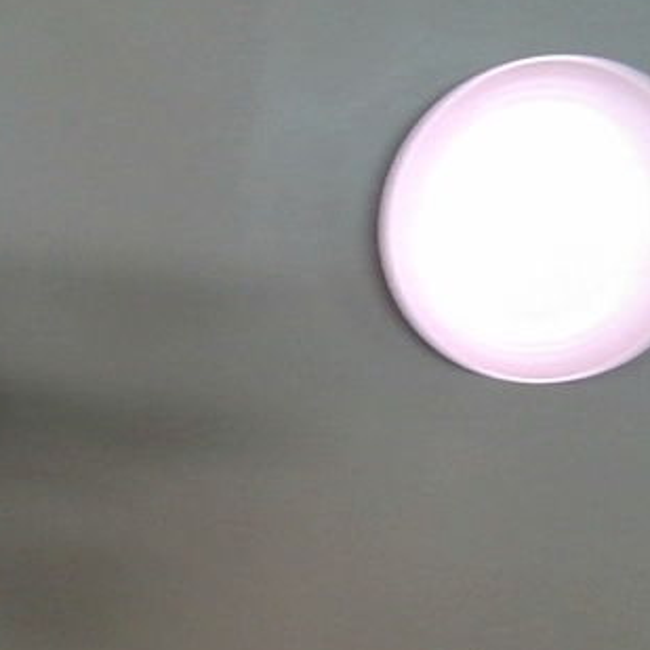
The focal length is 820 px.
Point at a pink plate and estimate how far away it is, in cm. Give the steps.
Location: (552, 200)
Edges: (550, 57), (550, 381)
Span in the image = 381 - 57 = 324 px
Actual span ~ 20.0 cm
Distance from the camera = focal length * actual span / span in the image = 820 * 20.0 / 324 = 50.6 cm
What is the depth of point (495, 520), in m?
0.565
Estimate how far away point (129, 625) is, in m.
0.609
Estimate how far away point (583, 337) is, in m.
0.525
